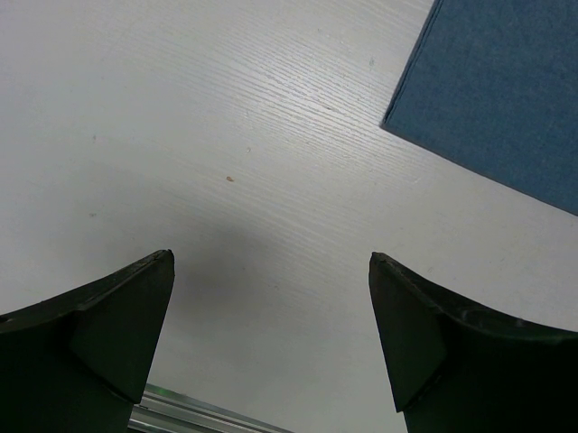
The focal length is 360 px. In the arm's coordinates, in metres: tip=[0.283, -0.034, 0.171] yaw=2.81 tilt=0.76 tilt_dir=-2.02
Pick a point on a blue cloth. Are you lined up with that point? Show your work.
Blue cloth: pixel (486, 94)
Where the gripper would land, going straight down: (258, 214)
Offset right in the picture ≈ 0.193 m
Offset up in the picture ≈ 0.102 m
Picture right, in the arm's axes = (cos(yaw), sin(yaw)) = (cos(2.81), sin(2.81)) = (-0.946, 0.326)
Picture up, in the arm's axes = (-sin(yaw), cos(yaw)) = (-0.326, -0.946)
Move = offset right × picture right + offset up × picture up = 0.193 × (-0.946, 0.326) + 0.102 × (-0.326, -0.946) = (-0.216, -0.034) m
New position = tip + move = (0.283, -0.034) + (-0.216, -0.034) = (0.067, -0.068) m
Length of the move = √((-0.216)² + (-0.034)²) = 0.219 m
Lined up (within 0.02 m)? 0.219 ≥ 0.02, so no
